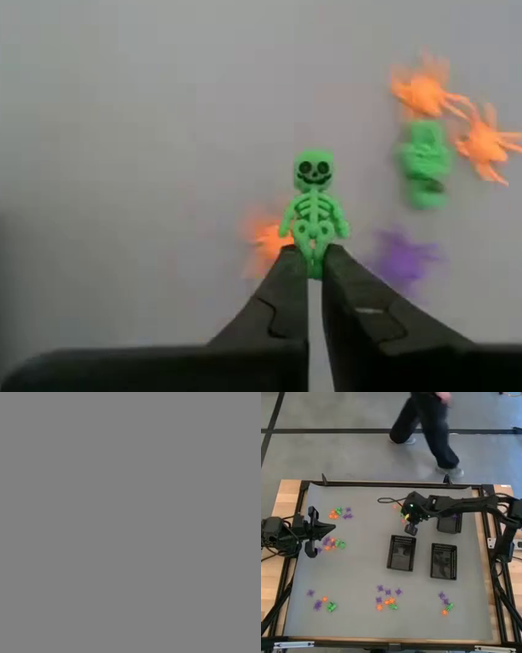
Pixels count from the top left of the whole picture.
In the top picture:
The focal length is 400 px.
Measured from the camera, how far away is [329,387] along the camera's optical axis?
0.461 ft

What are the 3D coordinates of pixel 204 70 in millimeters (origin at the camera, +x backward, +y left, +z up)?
(-161, 23, 51)

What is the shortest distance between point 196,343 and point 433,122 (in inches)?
4.93

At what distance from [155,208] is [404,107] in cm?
10.8

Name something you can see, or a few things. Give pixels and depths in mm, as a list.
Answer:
- green skeleton [311,206]: 115 mm

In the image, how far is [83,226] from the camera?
14.7 cm

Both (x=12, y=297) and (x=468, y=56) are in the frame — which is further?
(x=468, y=56)

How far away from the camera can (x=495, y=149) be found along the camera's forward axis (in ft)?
0.52

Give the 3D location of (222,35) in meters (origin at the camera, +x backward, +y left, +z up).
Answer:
(-0.164, 0.016, 0.066)

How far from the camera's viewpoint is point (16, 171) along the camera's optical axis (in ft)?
0.49

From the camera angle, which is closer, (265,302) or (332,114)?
(265,302)

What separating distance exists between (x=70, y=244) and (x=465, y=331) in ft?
0.49

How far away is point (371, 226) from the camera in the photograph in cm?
15.2

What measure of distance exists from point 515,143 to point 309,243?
114mm

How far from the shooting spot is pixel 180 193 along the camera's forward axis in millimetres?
151

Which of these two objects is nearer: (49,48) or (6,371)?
(6,371)

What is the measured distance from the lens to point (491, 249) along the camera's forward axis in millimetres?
153

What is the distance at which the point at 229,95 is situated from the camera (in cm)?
15.9
